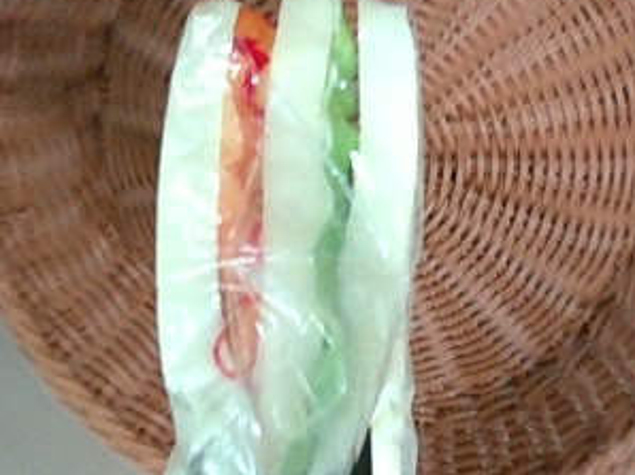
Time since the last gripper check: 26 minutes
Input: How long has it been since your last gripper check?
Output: 26 minutes
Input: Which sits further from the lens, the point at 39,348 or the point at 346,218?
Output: the point at 39,348
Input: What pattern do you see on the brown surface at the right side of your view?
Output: It has a woven pattern of strands fanning outward in curved rows.
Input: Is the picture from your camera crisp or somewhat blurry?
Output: Somewhat blurry
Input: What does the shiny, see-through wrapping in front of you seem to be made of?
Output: Clear plastic film
